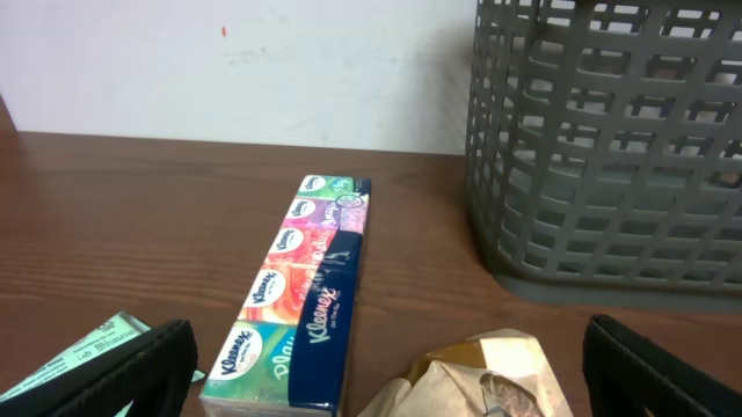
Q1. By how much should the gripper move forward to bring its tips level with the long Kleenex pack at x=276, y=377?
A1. About 7.5 cm.

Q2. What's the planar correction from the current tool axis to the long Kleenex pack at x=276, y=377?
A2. Left by 5.4 cm / down by 10.3 cm.

